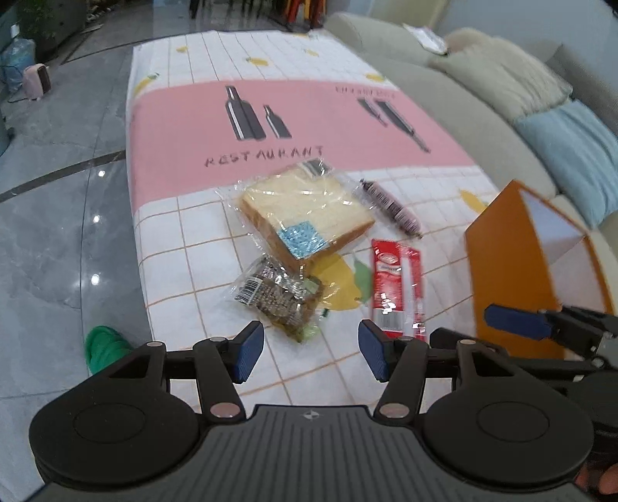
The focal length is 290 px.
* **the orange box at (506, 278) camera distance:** 26.1 cm.
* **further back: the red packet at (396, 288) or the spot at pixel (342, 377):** The red packet at (396, 288).
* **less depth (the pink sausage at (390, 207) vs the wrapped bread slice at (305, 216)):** The wrapped bread slice.
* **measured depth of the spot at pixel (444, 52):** 93.2 cm.
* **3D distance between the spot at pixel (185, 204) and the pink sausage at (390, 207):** 23.5 cm.
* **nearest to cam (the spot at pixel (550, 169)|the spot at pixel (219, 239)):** The spot at pixel (219, 239).
